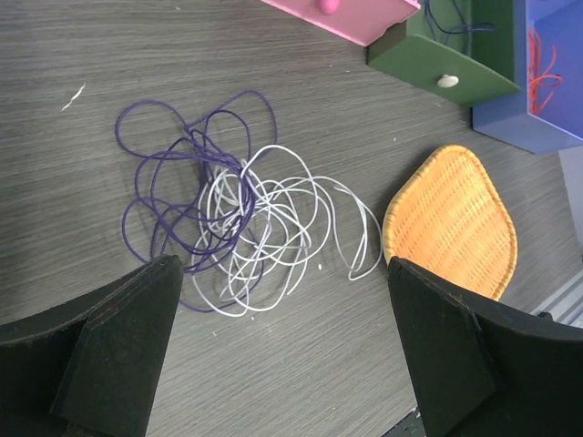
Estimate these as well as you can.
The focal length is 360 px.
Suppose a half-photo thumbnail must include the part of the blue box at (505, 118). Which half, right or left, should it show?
right
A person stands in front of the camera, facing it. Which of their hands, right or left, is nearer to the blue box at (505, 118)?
left
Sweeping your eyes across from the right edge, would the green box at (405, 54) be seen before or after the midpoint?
before
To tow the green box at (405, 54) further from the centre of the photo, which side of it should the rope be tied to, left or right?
right
